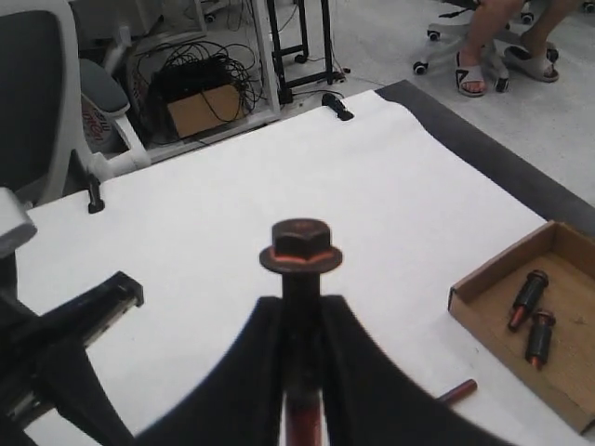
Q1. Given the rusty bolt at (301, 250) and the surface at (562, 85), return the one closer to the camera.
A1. the rusty bolt at (301, 250)

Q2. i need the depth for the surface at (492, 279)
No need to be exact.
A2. 476 millimetres

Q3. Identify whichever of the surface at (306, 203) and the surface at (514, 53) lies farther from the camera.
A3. the surface at (514, 53)

